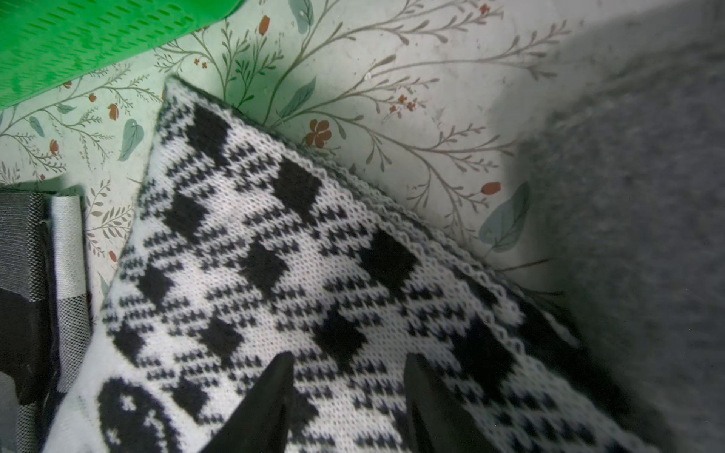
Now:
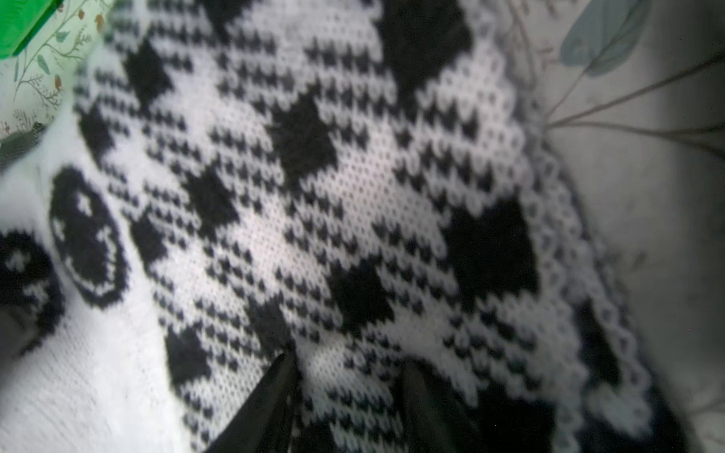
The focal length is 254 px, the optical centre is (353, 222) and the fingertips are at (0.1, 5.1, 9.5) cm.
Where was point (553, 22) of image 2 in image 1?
[475, 215]
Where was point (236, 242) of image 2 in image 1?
[246, 357]
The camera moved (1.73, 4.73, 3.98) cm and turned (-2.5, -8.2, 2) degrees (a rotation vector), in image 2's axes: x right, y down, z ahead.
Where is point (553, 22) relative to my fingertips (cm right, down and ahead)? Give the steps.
Same point in image 1: (475, 215)
Lens distortion: small
With the camera's turn undone = (475, 215) rotated by (2.5, 8.2, -2) degrees = (523, 197)
Parallax in y = 197 - 22 = 175 px
Pixels from centre = 197 - 222 = -25 px
Depth = (focal length × move down - pixels from centre × move ahead) / parallax = (254 × 4.73 - (-25) × 3.98) / 175 = (1201.42 - (-99.5)) / 175 = 1300.92 / 175 = 7.4 cm
Right of the camera ≈ 5.9 cm
Down from the camera ≈ -5.5 cm
From the fingertips = (right, down, depth) - fingertips = (5.9, -5.5, 7.4) - (0.1, 5.1, 9.5) = (5.8, -10.6, -2.1) cm
Between the fingers? no
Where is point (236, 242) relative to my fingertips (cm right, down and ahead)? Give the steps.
Same point in image 1: (246, 357)
Lens distortion: small, but non-square pixels can throw off triangulation
Depth ≈ 9.3 cm
Right of the camera = (x - centre x) × depth / focal length = (236 - 353) × 9.3 / 254 = -4.3 cm
Down from the camera = (y - centre y) × depth / focal length = (242 - 222) × 9.3 / 254 = 0.7 cm
From the fingertips = (right, down, depth) - fingertips = (-4.3, 0.7, 9.3) - (0.1, 5.1, 9.5) = (-4.4, -4.4, -0.2) cm
Between the fingers? no
